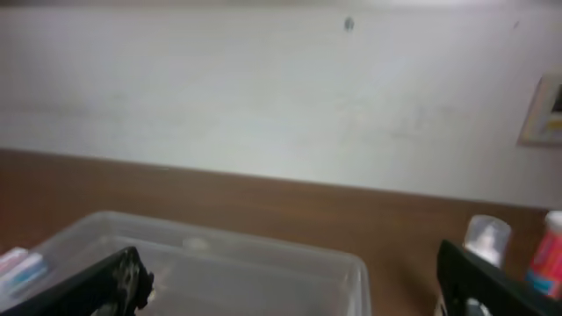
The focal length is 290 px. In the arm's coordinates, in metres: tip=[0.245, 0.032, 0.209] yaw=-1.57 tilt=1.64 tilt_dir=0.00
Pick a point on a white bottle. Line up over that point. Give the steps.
White bottle: pixel (482, 241)
Going straight down, the gripper lands: below the image
Gap right in the image ≈ 0.193 m
Gap up in the image ≈ 0.145 m
Image right, in the arm's axes = (cos(yaw), sin(yaw)) = (cos(-1.57), sin(-1.57)) = (0.001, -1.000)
Image up, in the arm's axes = (-sin(yaw), cos(yaw)) = (1.000, 0.001)
Move = gap right × image right + gap up × image up = 0.193 × (0.001, -1.000) + 0.145 × (1.000, 0.001) = (0.145, -0.193) m
Target = tip + move = (0.245, 0.032) + (0.145, -0.193) = (0.390, -0.161) m
Distance to move = √(0.145² + (-0.193)²) = 0.241 m
Lined up before the move (within 0.02 m)? 0.241 ≥ 0.02, so no
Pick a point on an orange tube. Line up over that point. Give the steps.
Orange tube: pixel (543, 258)
Going straight down, the gripper lands: below the image
Gap right in the image ≈ 0.282 m
Gap up in the image ≈ 0.167 m
Image right, in the arm's axes = (cos(yaw), sin(yaw)) = (cos(-1.57), sin(-1.57)) = (0.001, -1.000)
Image up, in the arm's axes = (-sin(yaw), cos(yaw)) = (1.000, 0.001)
Move = gap right × image right + gap up × image up = 0.282 × (0.001, -1.000) + 0.167 × (1.000, 0.001) = (0.167, -0.282) m
Target = tip + move = (0.245, 0.032) + (0.167, -0.282) = (0.412, -0.250) m
Distance to move = √(0.167² + (-0.282)²) = 0.328 m
Lined up before the move (within 0.02 m)? 0.328 ≥ 0.02, so no
